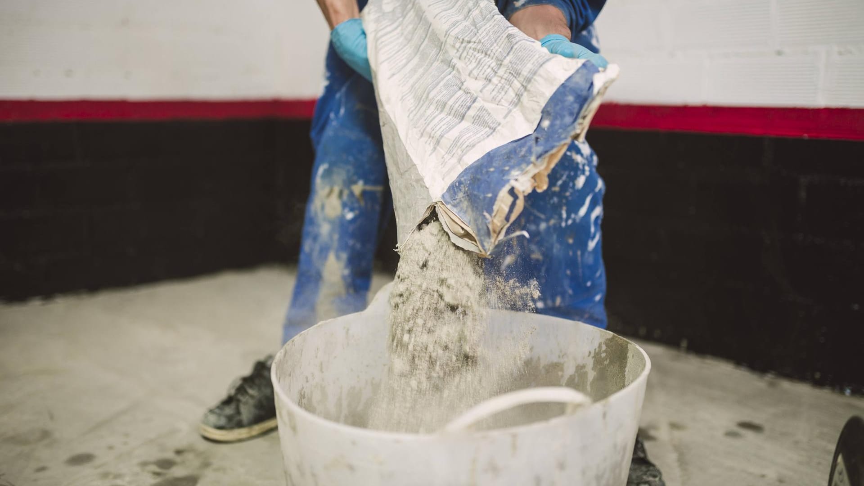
Query: Which has the larger depth value, the paint-stained trousers at (371, 209) or the blue glove at (571, 49)?
Result: The paint-stained trousers lies farther out.
Query: What would you say the width of the paint-stained trousers at (371, 209) is?
Result: Close to 0.397 m.
Query: The work boot at (243, 408) width?
Result: roughly 0.100 m
